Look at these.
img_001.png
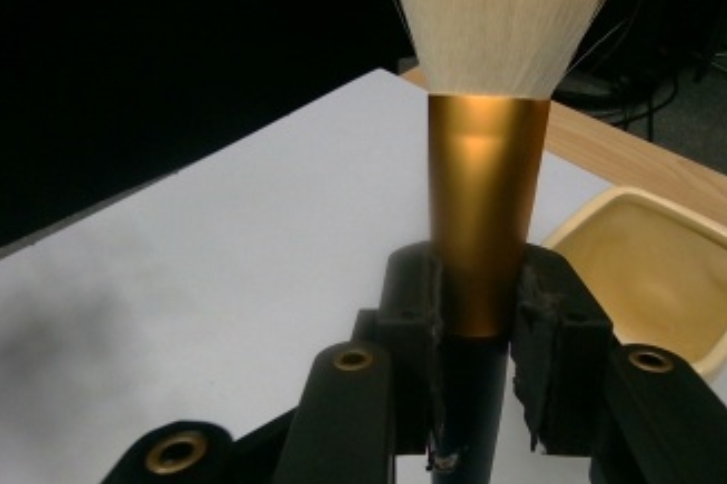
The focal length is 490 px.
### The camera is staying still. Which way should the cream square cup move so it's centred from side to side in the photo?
left

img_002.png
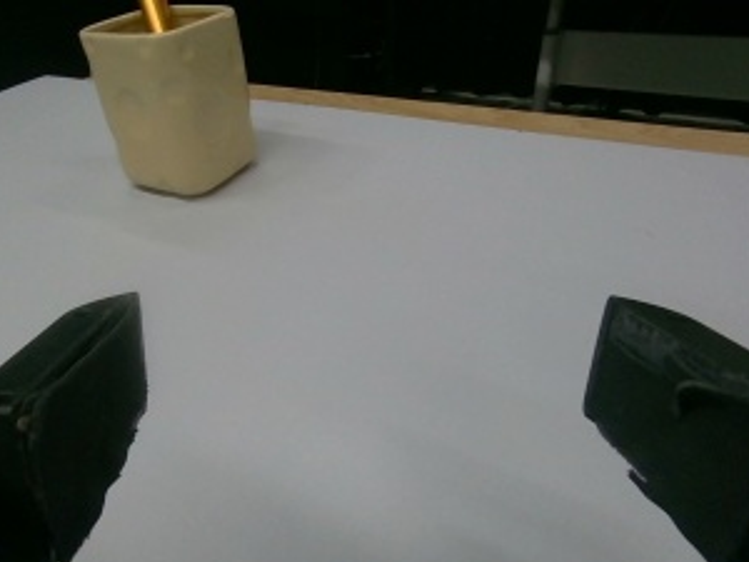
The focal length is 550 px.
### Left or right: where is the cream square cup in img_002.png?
left

